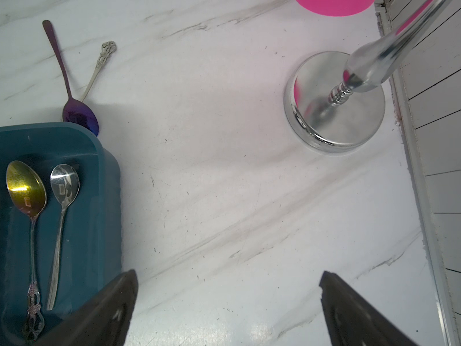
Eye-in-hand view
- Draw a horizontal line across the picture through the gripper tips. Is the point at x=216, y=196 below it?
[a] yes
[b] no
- [b] no
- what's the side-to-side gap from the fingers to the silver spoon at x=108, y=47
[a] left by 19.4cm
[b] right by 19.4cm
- [a] left by 19.4cm
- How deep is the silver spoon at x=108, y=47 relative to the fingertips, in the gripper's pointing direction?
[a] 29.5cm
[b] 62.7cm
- [a] 29.5cm
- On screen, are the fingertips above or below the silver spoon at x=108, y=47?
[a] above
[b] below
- [b] below
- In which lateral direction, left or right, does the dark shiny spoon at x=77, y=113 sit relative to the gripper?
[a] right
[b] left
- [b] left
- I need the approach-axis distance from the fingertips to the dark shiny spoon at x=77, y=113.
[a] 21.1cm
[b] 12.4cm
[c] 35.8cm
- [a] 21.1cm
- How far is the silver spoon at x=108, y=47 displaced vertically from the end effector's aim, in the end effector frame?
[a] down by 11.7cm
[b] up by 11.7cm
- [b] up by 11.7cm
